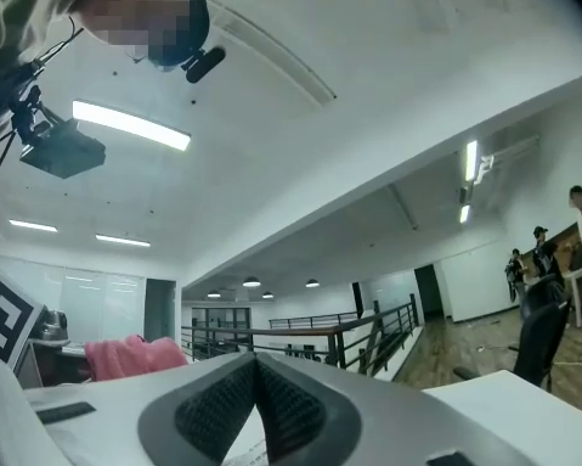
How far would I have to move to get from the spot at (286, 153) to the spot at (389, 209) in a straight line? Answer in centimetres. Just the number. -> 326.9
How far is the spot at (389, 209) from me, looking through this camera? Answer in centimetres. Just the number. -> 443.8
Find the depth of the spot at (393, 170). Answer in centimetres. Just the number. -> 142.6
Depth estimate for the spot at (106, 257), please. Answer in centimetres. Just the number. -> 316.8
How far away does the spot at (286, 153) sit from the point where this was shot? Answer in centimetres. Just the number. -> 236.6
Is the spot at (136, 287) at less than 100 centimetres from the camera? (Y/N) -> N
